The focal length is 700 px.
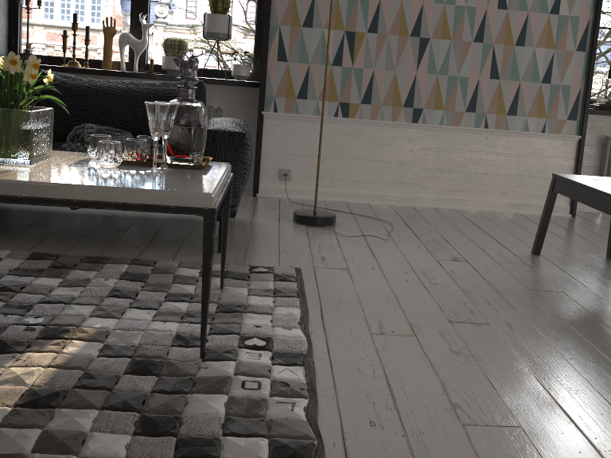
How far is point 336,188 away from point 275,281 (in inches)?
85.4

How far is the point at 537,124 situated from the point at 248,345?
348 cm

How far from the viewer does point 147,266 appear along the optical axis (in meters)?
3.00

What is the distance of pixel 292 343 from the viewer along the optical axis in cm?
224

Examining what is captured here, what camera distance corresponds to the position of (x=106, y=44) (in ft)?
15.7

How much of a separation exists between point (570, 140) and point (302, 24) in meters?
2.09

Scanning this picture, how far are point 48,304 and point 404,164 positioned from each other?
9.94 ft

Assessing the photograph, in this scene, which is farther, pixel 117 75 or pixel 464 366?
pixel 117 75

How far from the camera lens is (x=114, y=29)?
4767 millimetres

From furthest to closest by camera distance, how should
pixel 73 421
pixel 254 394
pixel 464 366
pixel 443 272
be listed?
pixel 443 272 > pixel 464 366 > pixel 254 394 > pixel 73 421

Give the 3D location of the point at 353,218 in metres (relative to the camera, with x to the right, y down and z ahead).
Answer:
(0.30, -0.07, 4.43)

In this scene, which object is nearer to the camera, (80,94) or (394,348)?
(394,348)

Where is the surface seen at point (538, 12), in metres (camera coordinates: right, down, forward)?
(1.63, -1.52, 4.77)

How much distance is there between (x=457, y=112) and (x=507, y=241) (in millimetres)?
1226

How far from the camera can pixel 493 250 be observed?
3833 millimetres

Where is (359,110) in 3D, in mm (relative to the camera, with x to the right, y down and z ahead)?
(377, -834, 4880)

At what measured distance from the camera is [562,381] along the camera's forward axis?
2.16 m

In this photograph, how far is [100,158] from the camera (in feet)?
7.58

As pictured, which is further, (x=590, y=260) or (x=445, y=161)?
(x=445, y=161)

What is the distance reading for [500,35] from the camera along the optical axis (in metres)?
4.80

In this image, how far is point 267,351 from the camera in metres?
2.17

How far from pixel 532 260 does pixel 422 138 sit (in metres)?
1.55

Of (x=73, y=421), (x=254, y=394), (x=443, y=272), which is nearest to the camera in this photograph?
(x=73, y=421)
